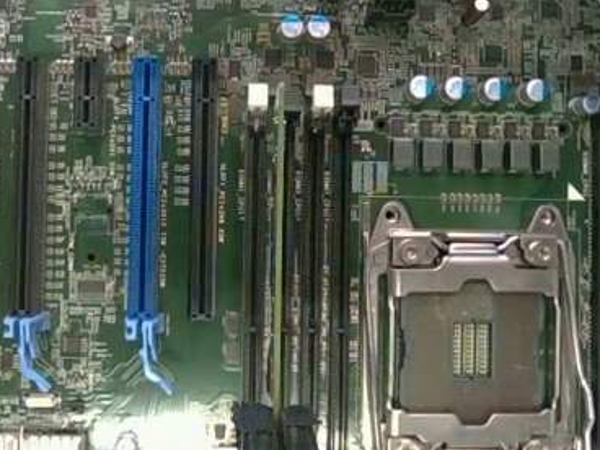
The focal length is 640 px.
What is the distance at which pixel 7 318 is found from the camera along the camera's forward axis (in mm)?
211

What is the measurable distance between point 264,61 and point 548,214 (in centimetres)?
11.6

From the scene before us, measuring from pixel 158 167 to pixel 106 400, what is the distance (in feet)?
0.278

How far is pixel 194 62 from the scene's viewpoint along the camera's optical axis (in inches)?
8.76

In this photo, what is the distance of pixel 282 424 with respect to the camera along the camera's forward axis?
133 mm

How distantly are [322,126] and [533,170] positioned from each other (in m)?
0.079

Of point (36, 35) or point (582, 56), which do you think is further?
point (582, 56)

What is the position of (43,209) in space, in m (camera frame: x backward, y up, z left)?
(-0.221, 0.005, 0.091)

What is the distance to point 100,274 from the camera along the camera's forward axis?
8.84 inches

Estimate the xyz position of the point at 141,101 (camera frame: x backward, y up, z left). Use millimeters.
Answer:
(-217, 43, 55)

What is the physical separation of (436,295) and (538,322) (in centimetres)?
3.8

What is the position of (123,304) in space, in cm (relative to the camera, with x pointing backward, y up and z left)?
(-22.5, -2.8, 6.3)

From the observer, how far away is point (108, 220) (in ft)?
0.736

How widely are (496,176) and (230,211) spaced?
9.7 cm

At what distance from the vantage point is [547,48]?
0.238m

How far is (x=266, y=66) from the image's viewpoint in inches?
8.98

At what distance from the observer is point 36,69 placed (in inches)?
8.58

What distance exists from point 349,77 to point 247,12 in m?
0.044

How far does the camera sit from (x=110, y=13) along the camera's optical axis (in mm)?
222
